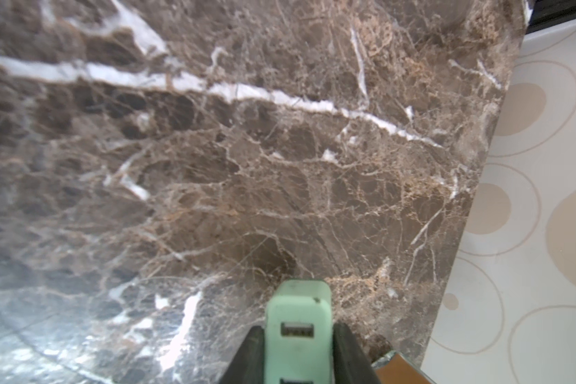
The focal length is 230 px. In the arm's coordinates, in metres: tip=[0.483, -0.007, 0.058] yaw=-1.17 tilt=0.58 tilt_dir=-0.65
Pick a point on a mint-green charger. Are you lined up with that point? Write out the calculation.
Mint-green charger: at (298, 304)
Spot straight below the gripper: (299, 336)
Offset right in the image ≈ -0.005 m
Offset up in the image ≈ 0.017 m
Image right, in the arm's axes = (cos(yaw), sin(yaw)) = (cos(-1.17), sin(-1.17)) = (0.390, -0.921)
Image up, in the arm's axes = (-sin(yaw), cos(yaw)) = (0.921, 0.390)
Move = offset right · image right + offset up · image up = -0.005 · (0.390, -0.921) + 0.017 · (0.921, 0.390) = (0.014, 0.011) m
Goal = tip + move = (0.483, -0.007) + (0.014, 0.011) = (0.497, 0.004) m
Length of the move = √(0.014² + 0.011²) = 0.018 m
Lined up (within 0.02 m)? 0.018 < 0.02, so yes
